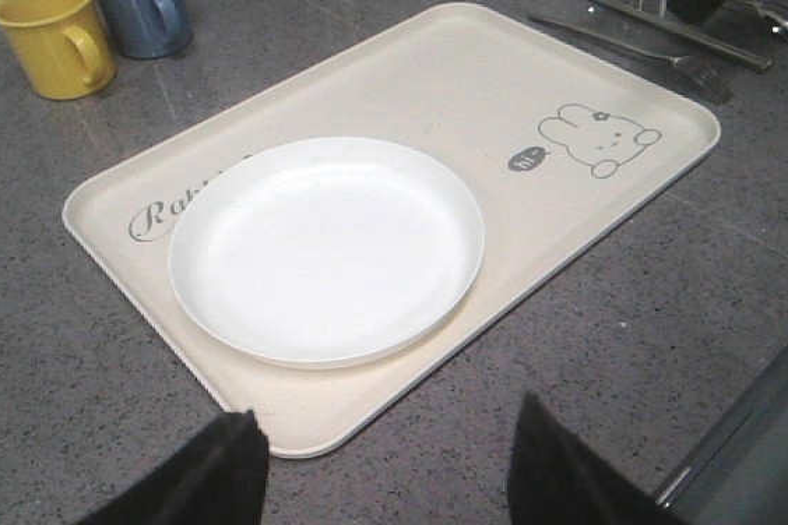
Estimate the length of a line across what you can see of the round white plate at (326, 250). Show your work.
Actual size ~ 18.1 cm
Opposite edges: (171, 252), (482, 252)
Size in the image = 482 - 171 = 311 px
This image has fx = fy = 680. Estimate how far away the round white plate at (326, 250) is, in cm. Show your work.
Distance = focal length * actual size / size in the image = 680 * 18.1 / 311 = 39.6 cm
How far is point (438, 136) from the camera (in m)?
0.485
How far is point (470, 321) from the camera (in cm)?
37.5
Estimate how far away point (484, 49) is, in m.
0.553
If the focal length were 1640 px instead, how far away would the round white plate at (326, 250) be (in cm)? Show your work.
Distance = focal length * actual size / size in the image = 1640 * 18.1 / 311 = 95.4 cm
